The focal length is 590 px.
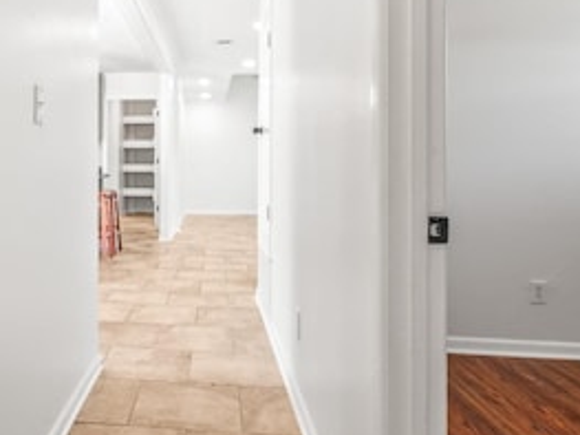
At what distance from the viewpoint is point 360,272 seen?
1621mm

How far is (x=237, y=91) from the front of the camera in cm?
1171

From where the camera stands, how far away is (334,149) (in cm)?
192

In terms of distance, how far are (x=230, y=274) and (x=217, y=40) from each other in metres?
2.89

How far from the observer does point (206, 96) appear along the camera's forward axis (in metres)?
11.3

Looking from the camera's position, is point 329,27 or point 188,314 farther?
point 188,314

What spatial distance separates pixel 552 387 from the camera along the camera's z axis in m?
3.37

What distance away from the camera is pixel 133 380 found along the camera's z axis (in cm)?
281

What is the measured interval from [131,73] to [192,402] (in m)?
6.22

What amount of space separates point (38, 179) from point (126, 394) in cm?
122

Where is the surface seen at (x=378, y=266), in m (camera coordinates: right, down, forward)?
(0.17, 0.10, 1.41)

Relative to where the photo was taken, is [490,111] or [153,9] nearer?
[490,111]

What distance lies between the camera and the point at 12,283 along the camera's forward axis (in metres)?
1.60

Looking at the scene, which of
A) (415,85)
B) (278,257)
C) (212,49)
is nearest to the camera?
(415,85)

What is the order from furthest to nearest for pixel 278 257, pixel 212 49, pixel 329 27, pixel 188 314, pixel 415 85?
1. pixel 212 49
2. pixel 188 314
3. pixel 278 257
4. pixel 329 27
5. pixel 415 85

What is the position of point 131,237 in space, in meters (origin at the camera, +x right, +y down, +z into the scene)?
(-2.16, 0.27, 7.75)

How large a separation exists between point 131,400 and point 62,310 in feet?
1.99

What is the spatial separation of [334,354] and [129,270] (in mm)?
3909

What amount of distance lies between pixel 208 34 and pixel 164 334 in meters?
3.96

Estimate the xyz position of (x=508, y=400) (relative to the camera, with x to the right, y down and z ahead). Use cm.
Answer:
(93, 81, 313)

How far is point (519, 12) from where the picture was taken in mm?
3621

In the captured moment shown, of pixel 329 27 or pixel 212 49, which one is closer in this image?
pixel 329 27

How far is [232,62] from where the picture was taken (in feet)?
28.1
